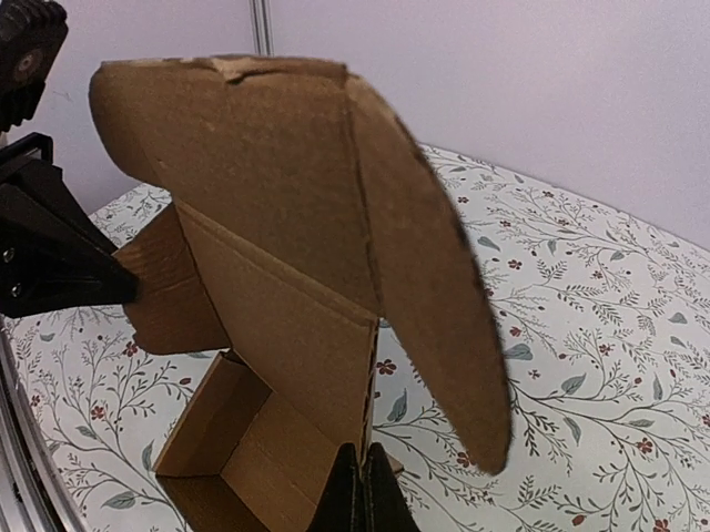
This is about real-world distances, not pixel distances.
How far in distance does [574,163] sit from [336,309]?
56.6cm

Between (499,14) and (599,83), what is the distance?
6.95 inches

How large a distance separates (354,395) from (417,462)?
17.9cm

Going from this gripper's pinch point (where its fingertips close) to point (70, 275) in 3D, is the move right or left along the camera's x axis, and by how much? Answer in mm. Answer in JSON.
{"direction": "left", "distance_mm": 131}

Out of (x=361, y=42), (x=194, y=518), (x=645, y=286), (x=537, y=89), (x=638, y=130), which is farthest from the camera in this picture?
(x=361, y=42)

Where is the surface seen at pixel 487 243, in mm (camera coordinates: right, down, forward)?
(158, -25, 438)

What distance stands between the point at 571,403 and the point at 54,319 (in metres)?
0.564

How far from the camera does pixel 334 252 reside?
7.4cm

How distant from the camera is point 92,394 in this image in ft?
0.948

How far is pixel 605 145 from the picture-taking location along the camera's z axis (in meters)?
0.461

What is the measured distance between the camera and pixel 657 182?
0.429m

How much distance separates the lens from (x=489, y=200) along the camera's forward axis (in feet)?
1.677

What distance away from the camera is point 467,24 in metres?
0.489

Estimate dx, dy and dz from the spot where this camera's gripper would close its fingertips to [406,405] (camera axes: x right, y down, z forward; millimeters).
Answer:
(39, 60, 194)

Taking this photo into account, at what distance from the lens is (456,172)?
1.894 ft

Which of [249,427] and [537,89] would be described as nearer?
[249,427]

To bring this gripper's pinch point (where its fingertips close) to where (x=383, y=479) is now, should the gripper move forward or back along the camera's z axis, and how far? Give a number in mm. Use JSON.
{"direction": "back", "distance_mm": 21}

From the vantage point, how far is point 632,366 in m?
0.290

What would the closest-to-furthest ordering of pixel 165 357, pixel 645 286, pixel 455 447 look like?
pixel 455 447, pixel 165 357, pixel 645 286

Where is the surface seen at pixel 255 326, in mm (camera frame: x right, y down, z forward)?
(-38, 24, 140)

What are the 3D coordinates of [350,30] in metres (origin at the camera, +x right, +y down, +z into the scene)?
(-0.012, -0.436, 0.616)

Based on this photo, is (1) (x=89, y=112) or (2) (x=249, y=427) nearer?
(2) (x=249, y=427)

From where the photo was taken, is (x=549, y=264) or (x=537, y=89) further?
(x=537, y=89)

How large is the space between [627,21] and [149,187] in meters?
0.795

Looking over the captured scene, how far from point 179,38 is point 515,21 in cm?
59.8

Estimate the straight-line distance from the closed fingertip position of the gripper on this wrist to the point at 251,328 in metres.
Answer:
0.072

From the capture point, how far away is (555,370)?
29.9 cm
